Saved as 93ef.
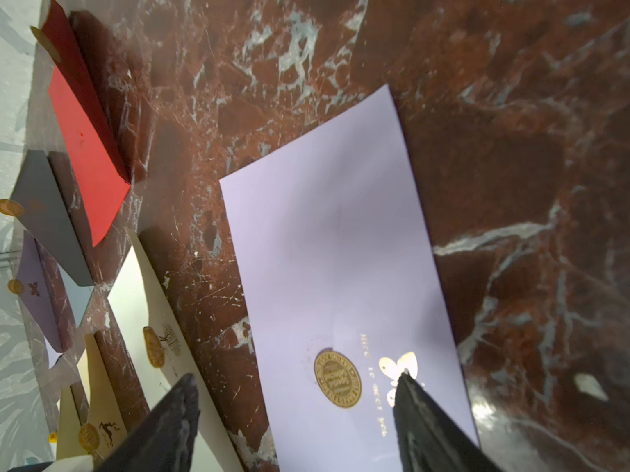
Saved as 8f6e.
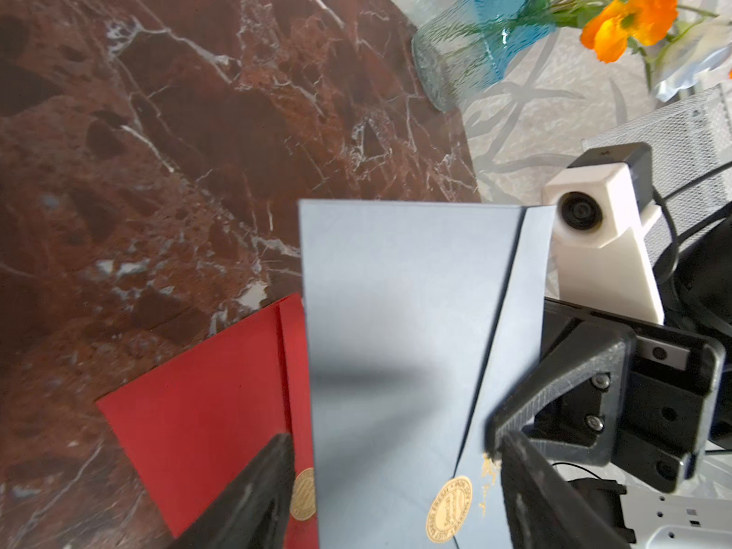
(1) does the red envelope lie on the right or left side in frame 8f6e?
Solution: Left
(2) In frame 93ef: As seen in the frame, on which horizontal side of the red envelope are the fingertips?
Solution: Right
